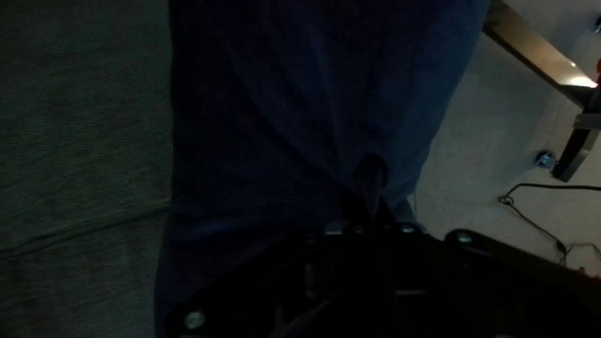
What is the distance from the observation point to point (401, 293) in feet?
0.316

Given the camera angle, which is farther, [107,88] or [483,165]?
[483,165]

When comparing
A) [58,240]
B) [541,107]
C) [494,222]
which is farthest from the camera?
[494,222]

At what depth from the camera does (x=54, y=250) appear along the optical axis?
0.315 meters

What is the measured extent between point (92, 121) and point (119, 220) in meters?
0.097

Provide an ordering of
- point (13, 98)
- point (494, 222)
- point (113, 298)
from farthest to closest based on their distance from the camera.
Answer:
point (494, 222)
point (113, 298)
point (13, 98)

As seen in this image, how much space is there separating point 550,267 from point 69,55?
1.125ft

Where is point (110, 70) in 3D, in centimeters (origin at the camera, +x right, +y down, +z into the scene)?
(-16.6, -8.8, 29.8)

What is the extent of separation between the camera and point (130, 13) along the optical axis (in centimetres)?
29.6

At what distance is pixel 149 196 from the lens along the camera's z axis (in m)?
0.340

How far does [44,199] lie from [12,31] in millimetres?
137

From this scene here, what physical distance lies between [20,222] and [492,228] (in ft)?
5.031

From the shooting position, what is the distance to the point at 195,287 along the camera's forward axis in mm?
162

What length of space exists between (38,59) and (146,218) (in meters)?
0.162

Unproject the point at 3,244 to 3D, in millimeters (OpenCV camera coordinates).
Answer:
(-257, 63, 296)

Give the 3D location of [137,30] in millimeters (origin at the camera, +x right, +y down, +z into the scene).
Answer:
(-145, -123, 300)

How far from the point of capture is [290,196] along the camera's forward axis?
15.1 cm

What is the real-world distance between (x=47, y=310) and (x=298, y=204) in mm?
317

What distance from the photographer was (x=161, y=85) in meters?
0.320

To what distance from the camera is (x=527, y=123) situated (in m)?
1.257

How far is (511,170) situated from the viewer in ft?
4.356

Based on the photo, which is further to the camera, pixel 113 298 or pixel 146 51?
pixel 113 298

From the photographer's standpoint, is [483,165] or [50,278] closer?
[50,278]
